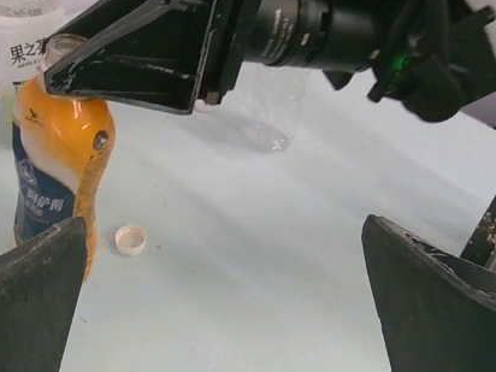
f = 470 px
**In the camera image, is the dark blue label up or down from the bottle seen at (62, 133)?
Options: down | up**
down

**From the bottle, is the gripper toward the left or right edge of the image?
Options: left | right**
right

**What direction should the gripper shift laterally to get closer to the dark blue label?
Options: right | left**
left

